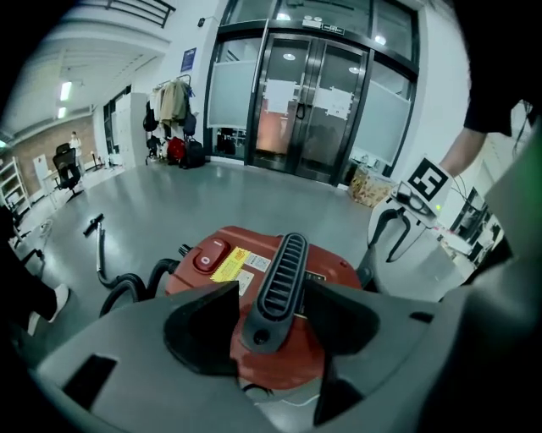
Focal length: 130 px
From the camera's point of view, is the spot at pixel [307, 187] or the spot at pixel [161, 227] farther away? Reply in plain English. the spot at pixel [307, 187]
The spot at pixel [185, 139] from the spot at pixel [163, 181], distance? Reply in plain English. Approximately 0.89 m.
Is the camera closer to the spot at pixel [181, 275] than to the spot at pixel [177, 128]? yes
what depth is the spot at pixel [185, 139] at
Reply in plain English. The spot at pixel [185, 139] sits about 1.68 m away.
Distance from the spot at pixel [181, 275] to the spot at pixel [307, 187]? Reply in plain English. Approximately 1.89 m.
Distance of the spot at pixel [239, 181] from the lens? Reply in plain English. Somewhere near 1.61 m.
Estimate the camera's range to the spot at pixel [163, 181]. Reply in plain English. Around 1.33 m.
What's the 3D distance the spot at pixel [239, 181] to the spot at pixel [161, 227]? Reply in plain English. Estimated: 1.08 m.
